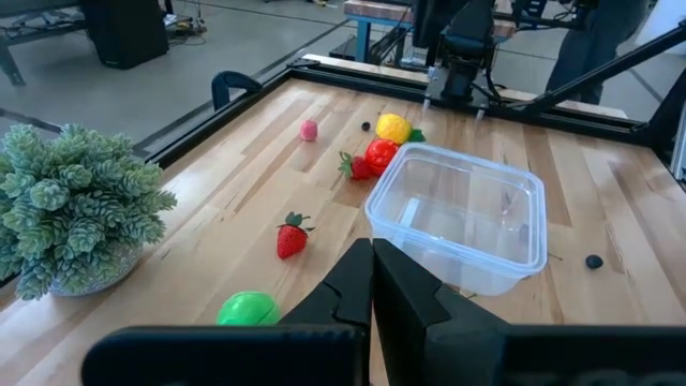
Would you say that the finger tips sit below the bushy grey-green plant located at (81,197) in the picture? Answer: yes
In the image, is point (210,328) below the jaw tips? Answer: yes
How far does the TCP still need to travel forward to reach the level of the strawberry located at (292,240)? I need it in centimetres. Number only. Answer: 23.1
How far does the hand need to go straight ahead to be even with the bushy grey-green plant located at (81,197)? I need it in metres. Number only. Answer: 0.144
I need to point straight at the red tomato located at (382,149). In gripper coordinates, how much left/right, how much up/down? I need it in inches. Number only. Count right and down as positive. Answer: +1.5, +1.9
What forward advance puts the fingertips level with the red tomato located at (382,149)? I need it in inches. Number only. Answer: 15.1
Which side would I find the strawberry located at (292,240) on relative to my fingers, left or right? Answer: left
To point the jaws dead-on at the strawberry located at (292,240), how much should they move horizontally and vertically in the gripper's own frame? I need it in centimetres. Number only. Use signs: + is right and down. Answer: -6.7, +11.3
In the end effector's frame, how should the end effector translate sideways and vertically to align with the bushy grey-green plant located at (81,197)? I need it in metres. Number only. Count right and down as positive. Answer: -0.208, +0.033
